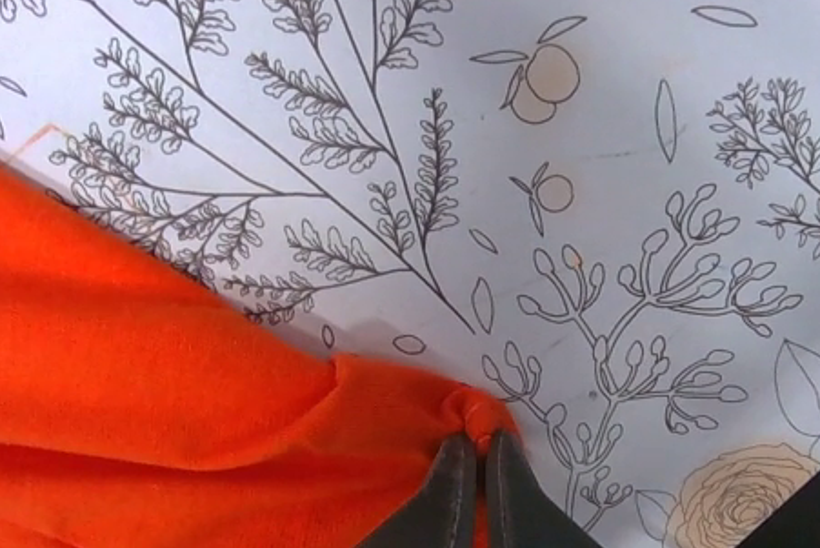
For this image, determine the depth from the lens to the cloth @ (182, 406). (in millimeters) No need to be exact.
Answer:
about 140 mm
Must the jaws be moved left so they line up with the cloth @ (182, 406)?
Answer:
yes
